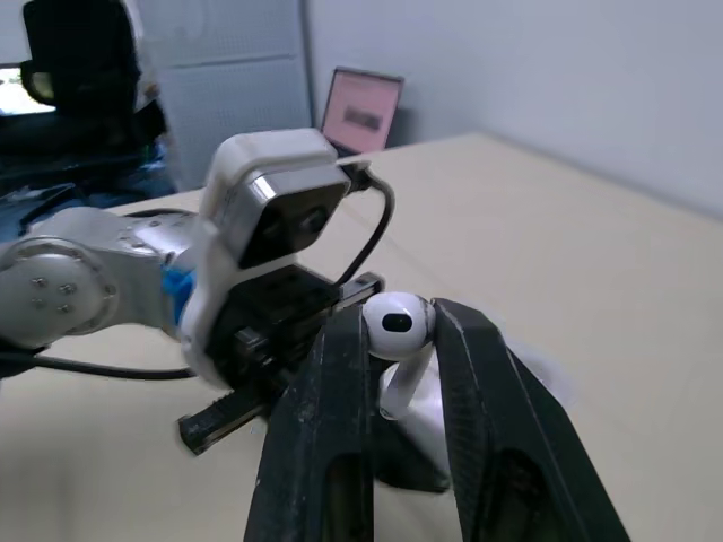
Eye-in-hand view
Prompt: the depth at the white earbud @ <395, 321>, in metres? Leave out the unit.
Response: 0.095

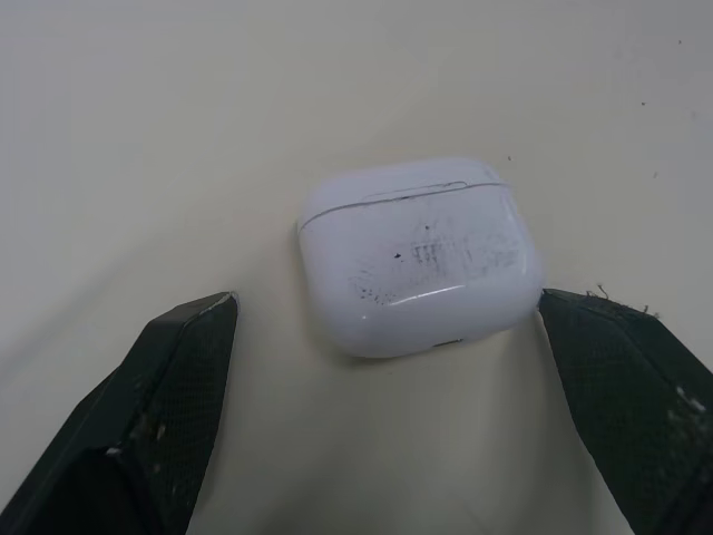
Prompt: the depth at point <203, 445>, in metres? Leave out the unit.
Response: 0.077

